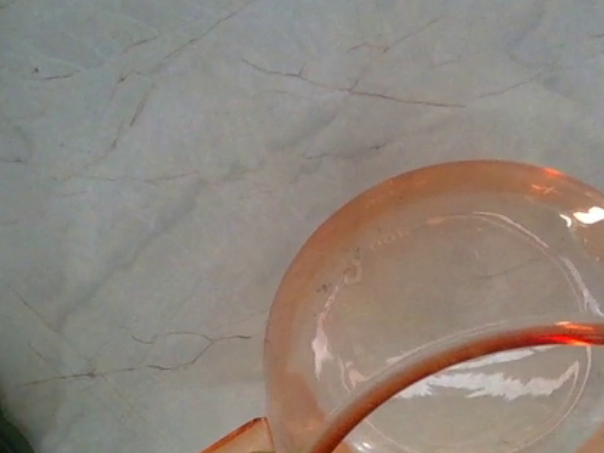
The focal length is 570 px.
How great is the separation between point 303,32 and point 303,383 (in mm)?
99

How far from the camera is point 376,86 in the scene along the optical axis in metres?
0.156

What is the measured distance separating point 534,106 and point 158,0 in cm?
10.5

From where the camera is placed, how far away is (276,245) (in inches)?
6.38

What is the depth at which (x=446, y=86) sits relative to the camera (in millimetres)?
155

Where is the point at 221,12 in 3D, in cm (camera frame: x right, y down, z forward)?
(-2.2, -5.8, 15.6)

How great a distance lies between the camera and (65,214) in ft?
0.541

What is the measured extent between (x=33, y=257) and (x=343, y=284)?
0.093 metres

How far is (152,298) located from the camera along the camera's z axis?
0.166 metres

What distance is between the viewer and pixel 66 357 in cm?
17.0

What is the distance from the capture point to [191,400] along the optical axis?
16.9cm

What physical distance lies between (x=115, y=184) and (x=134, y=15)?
4.7 cm

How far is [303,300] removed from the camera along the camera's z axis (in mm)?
163

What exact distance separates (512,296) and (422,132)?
52 mm

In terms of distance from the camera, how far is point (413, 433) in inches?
6.40

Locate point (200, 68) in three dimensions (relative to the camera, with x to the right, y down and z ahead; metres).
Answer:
(-0.028, -0.043, 0.158)

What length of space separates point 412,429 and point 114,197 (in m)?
0.111

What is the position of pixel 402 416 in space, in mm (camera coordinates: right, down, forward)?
(30, 56, 163)
